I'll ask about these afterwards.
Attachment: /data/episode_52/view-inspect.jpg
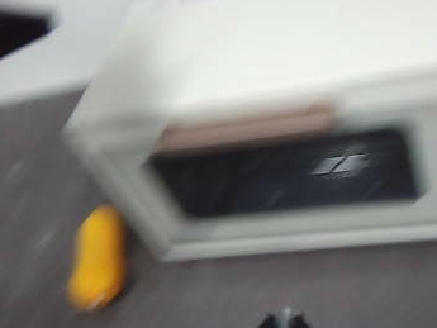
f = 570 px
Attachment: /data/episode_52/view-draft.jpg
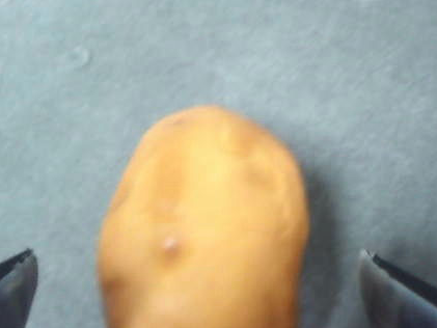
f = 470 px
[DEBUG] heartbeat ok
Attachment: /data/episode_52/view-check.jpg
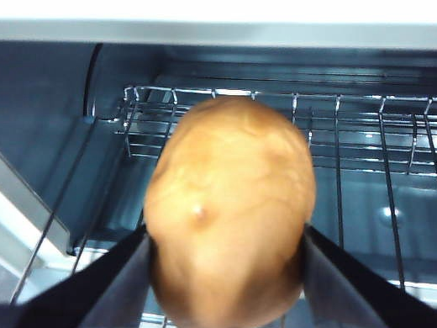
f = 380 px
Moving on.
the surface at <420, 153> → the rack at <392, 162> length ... 0.020 m
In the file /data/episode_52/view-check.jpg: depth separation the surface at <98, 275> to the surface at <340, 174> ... 0.162 m
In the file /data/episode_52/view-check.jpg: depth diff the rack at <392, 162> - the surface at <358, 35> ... 0.184 m
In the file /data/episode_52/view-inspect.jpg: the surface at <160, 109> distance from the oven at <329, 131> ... 0.128 m
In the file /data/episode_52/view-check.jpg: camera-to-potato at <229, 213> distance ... 0.105 m
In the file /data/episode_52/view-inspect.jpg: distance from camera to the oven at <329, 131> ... 0.389 m
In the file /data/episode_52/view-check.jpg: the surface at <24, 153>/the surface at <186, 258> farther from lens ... the surface at <24, 153>
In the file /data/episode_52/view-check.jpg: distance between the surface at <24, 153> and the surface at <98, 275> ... 0.096 m
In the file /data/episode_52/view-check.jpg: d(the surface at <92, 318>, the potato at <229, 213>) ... 0.042 m
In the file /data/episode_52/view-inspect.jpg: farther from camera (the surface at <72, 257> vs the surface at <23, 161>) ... the surface at <23, 161>
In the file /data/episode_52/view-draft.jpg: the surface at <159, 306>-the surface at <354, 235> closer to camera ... the surface at <159, 306>
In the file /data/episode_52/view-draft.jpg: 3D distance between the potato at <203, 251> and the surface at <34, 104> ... 0.150 m
